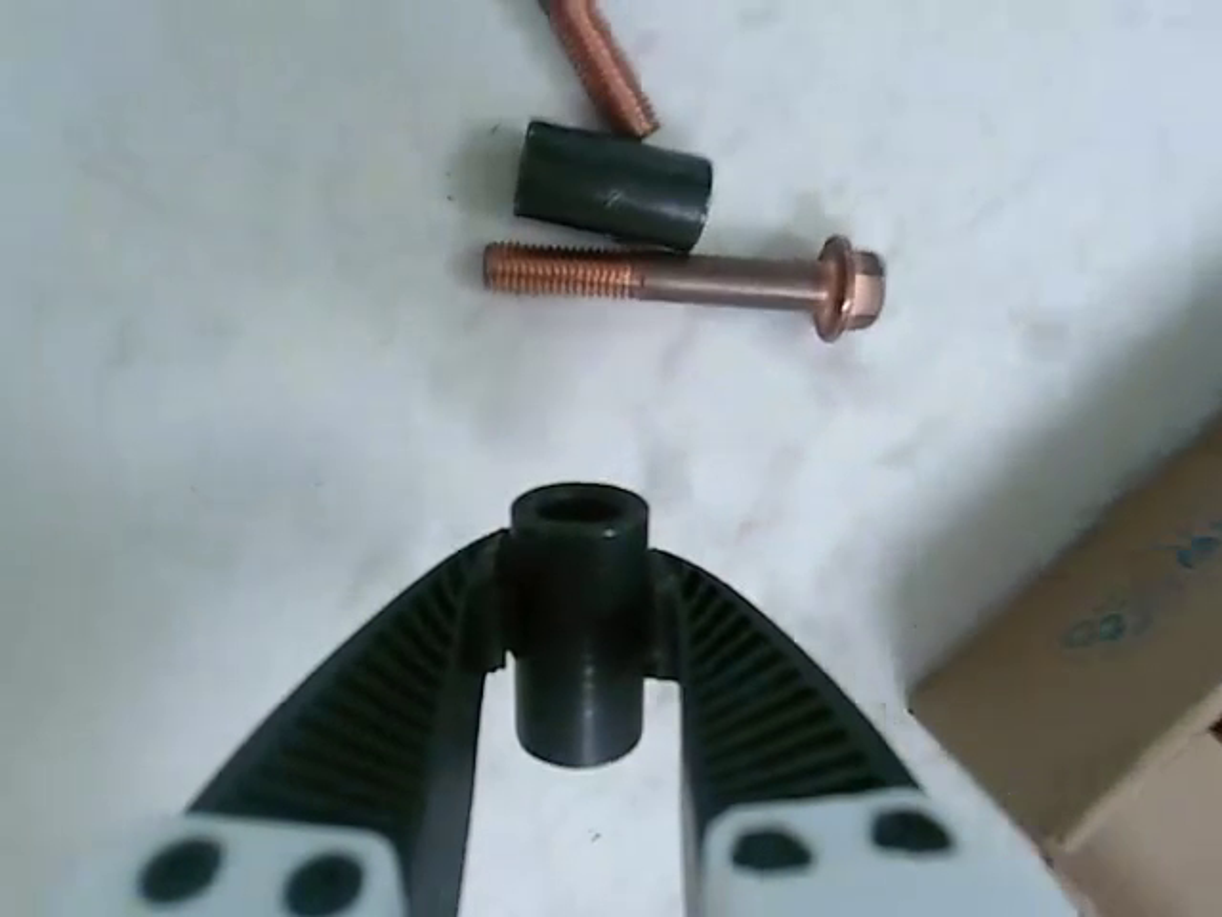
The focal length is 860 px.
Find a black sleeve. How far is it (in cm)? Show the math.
Position in the image: (579, 652)
Opposite edges: (568, 483), (586, 767)
Span in pixels = √((586 − 568)² + (767 − 483)²) = 285 px
Actual span ≈ 4.2 cm
Depth = focal length × actual span ÷ span in pixels = 860 × 4.2 ÷ 285 = 12.7 cm
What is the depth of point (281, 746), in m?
0.09
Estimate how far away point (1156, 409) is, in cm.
18.4
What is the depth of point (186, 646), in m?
0.17
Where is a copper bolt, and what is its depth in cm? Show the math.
Position in the image: (678, 279)
Opposite edges: (491, 289), (884, 289)
Span in pixels = 884 − 491 = 393 px
Actual span ≈ 7.2 cm
Depth = focal length × actual span ÷ span in pixels = 860 × 7.2 ÷ 393 = 15.8 cm
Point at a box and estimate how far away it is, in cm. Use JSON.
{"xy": [1106, 709], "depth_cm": 14.9}
